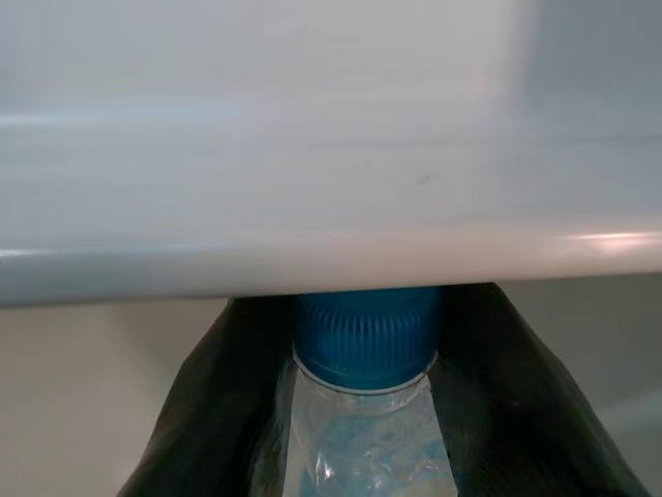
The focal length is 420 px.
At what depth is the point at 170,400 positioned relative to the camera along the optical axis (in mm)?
66

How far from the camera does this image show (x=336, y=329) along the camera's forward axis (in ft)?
0.24

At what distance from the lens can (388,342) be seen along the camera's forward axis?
0.237ft

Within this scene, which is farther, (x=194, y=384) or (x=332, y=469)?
(x=332, y=469)

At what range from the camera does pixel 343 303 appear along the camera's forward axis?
78mm

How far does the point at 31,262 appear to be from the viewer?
0.291 feet

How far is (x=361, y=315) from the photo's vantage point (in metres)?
0.08

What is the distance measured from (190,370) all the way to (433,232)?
5.1 cm

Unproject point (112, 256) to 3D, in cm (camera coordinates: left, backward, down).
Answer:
(4.5, -8.8, 0.3)

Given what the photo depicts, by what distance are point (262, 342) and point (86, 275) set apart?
0.148 ft

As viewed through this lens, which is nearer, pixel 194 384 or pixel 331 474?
pixel 194 384

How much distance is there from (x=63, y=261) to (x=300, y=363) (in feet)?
0.18

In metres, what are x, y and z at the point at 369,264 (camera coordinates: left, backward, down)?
(-0.008, -0.080, 0.004)

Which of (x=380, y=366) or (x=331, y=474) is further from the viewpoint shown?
(x=331, y=474)

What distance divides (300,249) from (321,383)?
0.082 feet

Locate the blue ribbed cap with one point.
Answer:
(364,337)

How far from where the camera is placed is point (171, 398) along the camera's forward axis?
2.63 inches

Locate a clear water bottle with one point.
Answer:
(362, 456)

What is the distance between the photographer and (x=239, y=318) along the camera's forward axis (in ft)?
0.23
